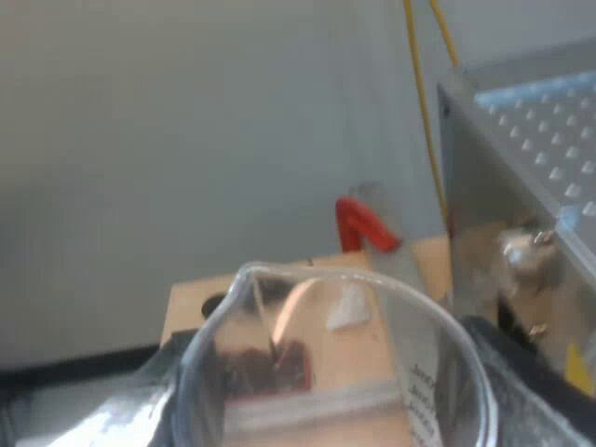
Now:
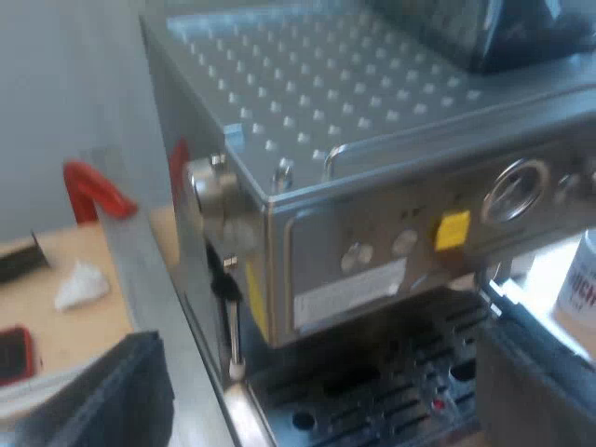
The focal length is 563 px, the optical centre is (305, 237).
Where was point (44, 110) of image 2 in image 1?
[310, 140]
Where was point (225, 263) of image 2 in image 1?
[528, 332]
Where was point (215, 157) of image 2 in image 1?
[539, 236]
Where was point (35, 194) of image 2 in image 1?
[296, 213]
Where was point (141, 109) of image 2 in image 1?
[394, 137]
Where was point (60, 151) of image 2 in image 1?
[319, 176]
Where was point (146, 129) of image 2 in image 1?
[397, 156]
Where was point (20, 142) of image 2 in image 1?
[288, 167]
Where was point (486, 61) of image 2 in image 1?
out of view
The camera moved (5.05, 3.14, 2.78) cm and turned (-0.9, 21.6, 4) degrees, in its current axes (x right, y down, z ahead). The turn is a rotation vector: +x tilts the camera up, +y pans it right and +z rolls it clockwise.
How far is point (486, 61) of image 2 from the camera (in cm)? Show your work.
Same point in image 1: out of view, so can't triangulate
Estimated depth ≈ 33.0 cm
